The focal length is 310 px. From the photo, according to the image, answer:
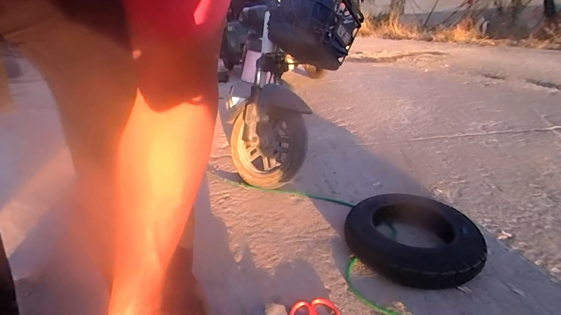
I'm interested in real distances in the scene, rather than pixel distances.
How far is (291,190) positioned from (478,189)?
685mm

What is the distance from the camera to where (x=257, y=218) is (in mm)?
1053

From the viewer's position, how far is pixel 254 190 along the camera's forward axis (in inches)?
48.41

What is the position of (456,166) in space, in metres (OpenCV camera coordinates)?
(0.738, 0.040, 1.309)

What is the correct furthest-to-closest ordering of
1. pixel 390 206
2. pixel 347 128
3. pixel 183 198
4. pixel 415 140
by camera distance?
pixel 347 128 → pixel 415 140 → pixel 390 206 → pixel 183 198

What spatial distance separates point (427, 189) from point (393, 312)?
62.9cm

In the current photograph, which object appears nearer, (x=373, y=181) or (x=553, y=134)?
(x=373, y=181)

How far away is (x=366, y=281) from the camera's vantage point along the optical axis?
75.7 cm

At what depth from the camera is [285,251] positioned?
0.89 m

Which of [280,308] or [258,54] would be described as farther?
[258,54]

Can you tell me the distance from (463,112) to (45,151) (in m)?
2.21

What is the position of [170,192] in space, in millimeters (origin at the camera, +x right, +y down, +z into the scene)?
(-112, 36, 318)

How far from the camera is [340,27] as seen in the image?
1.08 meters

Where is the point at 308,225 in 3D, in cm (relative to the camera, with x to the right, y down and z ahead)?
(9.0, 22.1, 100.5)

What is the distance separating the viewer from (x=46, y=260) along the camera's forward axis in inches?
35.79

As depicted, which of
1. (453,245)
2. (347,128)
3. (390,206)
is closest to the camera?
(453,245)

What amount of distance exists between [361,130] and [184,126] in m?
1.72

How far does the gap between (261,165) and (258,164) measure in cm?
1.4

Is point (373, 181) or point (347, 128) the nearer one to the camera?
point (373, 181)

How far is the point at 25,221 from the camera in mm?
935

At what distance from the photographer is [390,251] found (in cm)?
74.8

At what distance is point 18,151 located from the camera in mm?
992

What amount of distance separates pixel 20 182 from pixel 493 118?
2.42 meters
